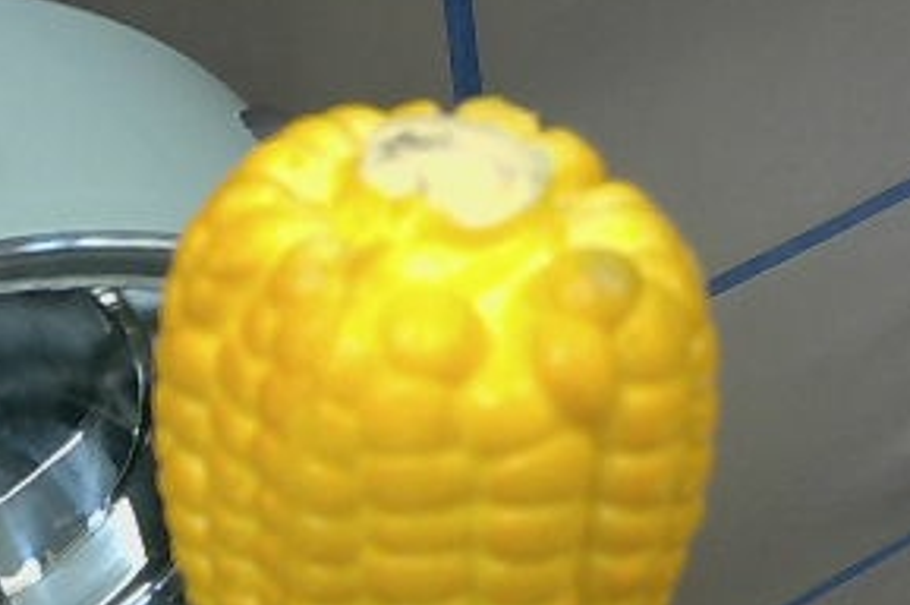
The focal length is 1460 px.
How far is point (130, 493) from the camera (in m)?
0.414
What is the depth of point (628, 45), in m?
0.477
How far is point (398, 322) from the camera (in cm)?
10.7
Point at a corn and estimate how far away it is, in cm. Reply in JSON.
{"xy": [442, 348], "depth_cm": 10.6}
